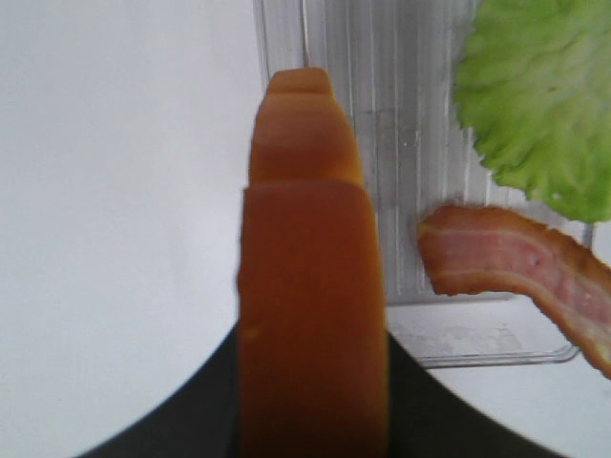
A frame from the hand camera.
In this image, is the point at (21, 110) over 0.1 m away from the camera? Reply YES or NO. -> YES.
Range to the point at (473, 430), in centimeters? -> Roughly 6.5 cm.
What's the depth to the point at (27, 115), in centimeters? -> Roughly 23.9 cm.
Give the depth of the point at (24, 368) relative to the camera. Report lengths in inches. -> Roughly 11.0 in.
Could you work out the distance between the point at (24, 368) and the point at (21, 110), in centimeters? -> Roughly 15.1 cm.
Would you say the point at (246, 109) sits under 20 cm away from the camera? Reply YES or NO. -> NO.
